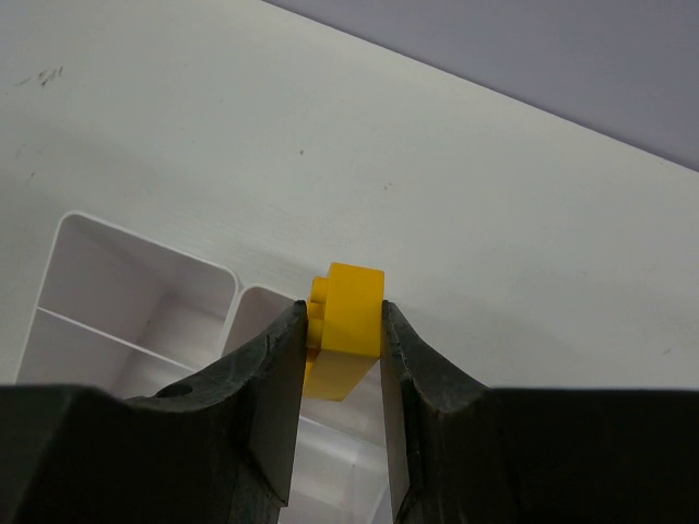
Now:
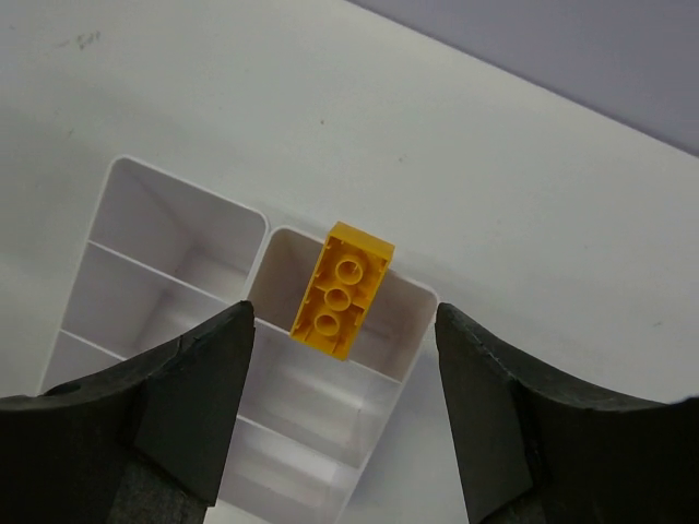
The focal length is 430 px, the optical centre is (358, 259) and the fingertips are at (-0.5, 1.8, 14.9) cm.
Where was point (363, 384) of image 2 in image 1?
[356, 437]
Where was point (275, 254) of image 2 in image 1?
[249, 311]
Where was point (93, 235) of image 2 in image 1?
[42, 301]
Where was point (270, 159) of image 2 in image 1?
[246, 195]
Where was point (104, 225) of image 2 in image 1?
[54, 289]
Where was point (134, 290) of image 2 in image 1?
[98, 354]
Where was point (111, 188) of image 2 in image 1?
[61, 247]
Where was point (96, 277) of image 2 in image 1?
[48, 349]
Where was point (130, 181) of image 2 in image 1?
[82, 237]
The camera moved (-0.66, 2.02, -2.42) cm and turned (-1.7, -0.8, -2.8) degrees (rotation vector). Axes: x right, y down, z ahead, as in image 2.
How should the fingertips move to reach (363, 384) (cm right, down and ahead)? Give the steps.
In image 1: (356, 437)
Lens distortion: small
With the camera's turn undone = (356, 437) rotated by (1.7, 0.8, 2.8) degrees = (354, 422)
Parallax in y = 422 − 384 = 38 px
Pixels from centre = 422 − 259 = 163 px
Depth = (focal length × move down − pixels from centre × move ahead) ÷ parallax = (430 × 2.02 − 163 × (-2.42)) ÷ 38 = (868.6 − (-394.46)) ÷ 38 = 1263.06 ÷ 38 = 33.2 cm
Right of the camera = (x − centre x) × depth ÷ focal length = (363 − 358) × 33.2 ÷ 430 = 0.4 cm
Down from the camera = (y − centre y) × depth ÷ focal length = (384 − 259) × 33.2 ÷ 430 = 9.7 cm
From the fingertips = (right, down, depth) − fingertips = (0.4, 9.7, 33.2) − (-0.5, 1.8, 14.9) = (0.9, 7.9, 18.3) cm
Between the fingers? no
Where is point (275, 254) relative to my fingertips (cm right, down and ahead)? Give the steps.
In image 1: (249, 311)
Lens distortion: small
With the camera's turn undone = (249, 311) rotated by (1.7, 0.8, 2.8) degrees = (254, 293)
Parallax in y = 293 − 254 = 39 px
Pixels from centre = 293 − 259 = 34 px
Depth = (focal length × move down − pixels from centre × move ahead) ÷ parallax = (430 × 2.02 − 34 × (-2.42)) ÷ 39 = (868.6 − (-82.28)) ÷ 39 = 950.88 ÷ 39 = 24.4 cm
Right of the camera = (x − centre x) × depth ÷ focal length = (275 − 358) × 24.4 ÷ 430 = -4.7 cm
Down from the camera = (y − centre y) × depth ÷ focal length = (254 − 259) × 24.4 ÷ 430 = -0.3 cm
From the fingertips = (right, down, depth) − fingertips = (-4.7, -0.3, 24.4) − (-0.5, 1.8, 14.9) = (-4.2, -2.1, 9.5) cm
Between the fingers? no
